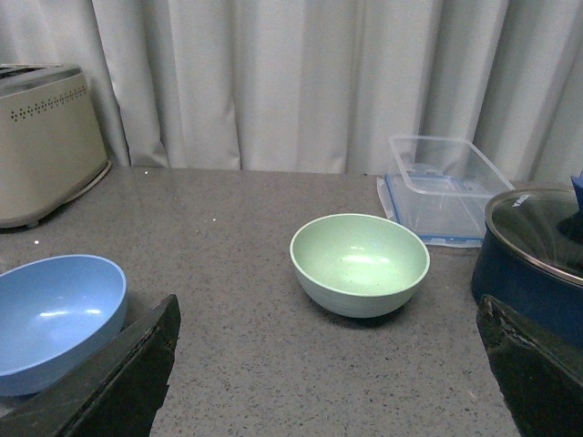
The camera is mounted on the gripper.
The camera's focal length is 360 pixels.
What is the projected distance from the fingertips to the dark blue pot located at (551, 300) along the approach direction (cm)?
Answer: 14.6 cm
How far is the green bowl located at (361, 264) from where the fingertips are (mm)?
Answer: 322 mm
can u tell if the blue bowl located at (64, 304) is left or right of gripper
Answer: left
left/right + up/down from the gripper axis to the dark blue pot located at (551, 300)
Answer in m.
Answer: right by 0.202 m and down by 0.131 m
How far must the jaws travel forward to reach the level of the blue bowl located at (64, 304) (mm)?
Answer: 192 mm
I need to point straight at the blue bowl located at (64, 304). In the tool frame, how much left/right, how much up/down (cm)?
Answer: left by 23.4 cm and down by 17.9 cm
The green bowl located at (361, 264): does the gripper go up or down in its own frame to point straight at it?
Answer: down
